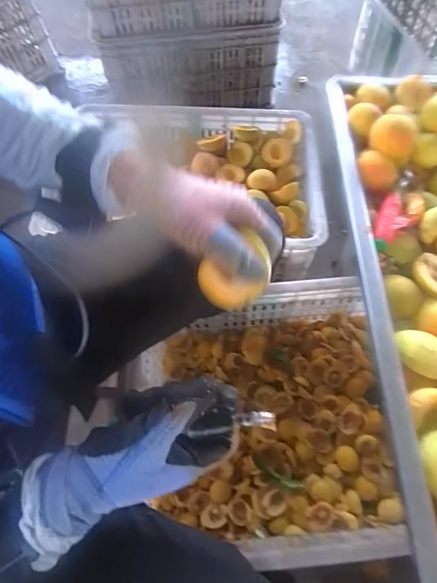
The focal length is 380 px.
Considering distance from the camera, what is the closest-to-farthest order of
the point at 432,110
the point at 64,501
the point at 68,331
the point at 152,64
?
1. the point at 64,501
2. the point at 68,331
3. the point at 432,110
4. the point at 152,64

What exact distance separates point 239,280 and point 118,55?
984mm

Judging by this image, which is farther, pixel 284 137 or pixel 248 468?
pixel 284 137

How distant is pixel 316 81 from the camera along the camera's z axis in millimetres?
1245

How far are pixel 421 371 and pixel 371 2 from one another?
1.24 metres

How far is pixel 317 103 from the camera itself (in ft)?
3.99

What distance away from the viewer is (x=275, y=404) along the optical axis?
698mm

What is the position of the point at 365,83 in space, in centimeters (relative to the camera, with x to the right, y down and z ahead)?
(23.3, -33.1, 54.8)

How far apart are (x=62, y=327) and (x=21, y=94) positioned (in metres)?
0.24

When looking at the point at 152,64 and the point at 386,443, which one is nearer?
the point at 386,443

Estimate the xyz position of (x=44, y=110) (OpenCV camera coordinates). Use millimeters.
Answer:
(-152, -160, 325)

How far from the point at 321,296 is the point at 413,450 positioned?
330 mm

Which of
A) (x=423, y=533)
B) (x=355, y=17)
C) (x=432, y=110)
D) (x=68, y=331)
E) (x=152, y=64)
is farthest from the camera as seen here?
(x=355, y=17)

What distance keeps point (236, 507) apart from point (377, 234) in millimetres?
461

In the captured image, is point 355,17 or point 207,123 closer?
point 207,123

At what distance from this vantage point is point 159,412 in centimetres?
30.4

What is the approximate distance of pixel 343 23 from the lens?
55.47 inches

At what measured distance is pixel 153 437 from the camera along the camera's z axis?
0.30 m

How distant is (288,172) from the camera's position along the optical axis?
797 millimetres

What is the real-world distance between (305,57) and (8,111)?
4.595 feet

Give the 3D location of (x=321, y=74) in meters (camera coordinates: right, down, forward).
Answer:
(0.377, -0.791, 1.263)

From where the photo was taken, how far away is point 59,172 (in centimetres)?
34.0

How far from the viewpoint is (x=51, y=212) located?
37.0 centimetres
